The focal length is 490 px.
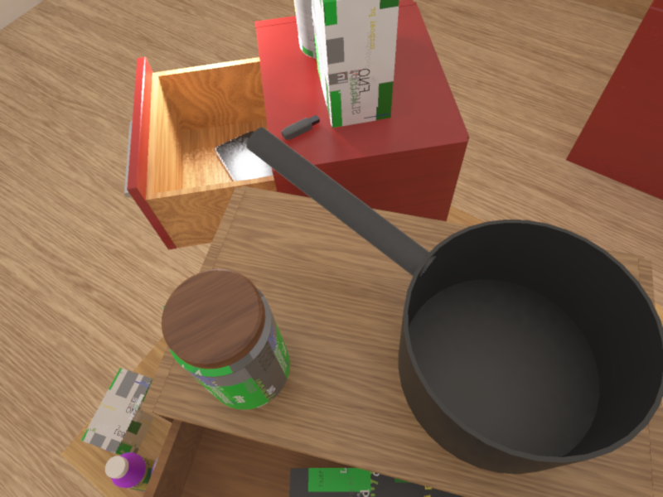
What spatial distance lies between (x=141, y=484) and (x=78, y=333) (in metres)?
1.164

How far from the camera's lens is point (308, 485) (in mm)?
439

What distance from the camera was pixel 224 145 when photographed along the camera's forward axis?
30.17 inches

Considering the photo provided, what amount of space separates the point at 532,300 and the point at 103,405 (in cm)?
73.3

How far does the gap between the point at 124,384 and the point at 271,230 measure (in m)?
0.537

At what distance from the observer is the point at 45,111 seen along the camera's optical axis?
236.0 centimetres

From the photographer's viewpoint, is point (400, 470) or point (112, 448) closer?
point (400, 470)

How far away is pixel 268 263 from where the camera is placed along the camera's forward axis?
18.51 inches

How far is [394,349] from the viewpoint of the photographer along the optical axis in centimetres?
42.1

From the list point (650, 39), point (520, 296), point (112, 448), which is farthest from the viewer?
point (650, 39)

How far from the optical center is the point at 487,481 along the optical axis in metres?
0.366

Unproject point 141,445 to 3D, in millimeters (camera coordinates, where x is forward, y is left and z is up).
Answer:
(873, 340, -352)

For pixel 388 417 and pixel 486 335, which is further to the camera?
pixel 486 335

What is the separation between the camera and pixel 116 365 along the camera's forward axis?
1698 millimetres

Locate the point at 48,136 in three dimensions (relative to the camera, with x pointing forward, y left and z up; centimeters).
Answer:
(227.4, 132.0, 52.4)

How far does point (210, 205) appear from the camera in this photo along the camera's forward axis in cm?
61.6

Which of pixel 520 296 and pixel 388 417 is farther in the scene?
pixel 520 296

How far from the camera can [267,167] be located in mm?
739

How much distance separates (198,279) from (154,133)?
0.390 meters

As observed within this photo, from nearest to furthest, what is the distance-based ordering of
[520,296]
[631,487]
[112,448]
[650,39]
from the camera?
[631,487]
[520,296]
[112,448]
[650,39]

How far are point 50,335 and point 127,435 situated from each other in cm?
116.7

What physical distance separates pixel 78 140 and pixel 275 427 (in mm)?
2263

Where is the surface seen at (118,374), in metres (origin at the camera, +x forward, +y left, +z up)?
(0.861, 0.375, -0.223)
